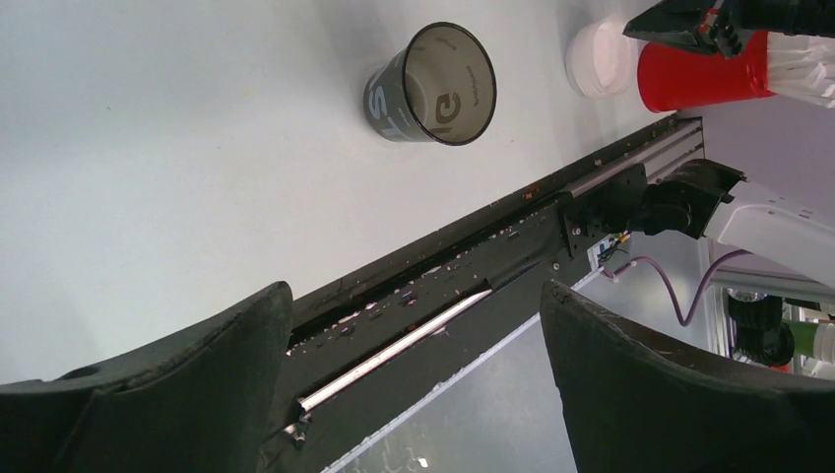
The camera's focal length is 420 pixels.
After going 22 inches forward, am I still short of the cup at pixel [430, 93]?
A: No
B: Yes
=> A
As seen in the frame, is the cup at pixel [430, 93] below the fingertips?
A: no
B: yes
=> A
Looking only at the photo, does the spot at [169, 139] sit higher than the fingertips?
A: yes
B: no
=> A
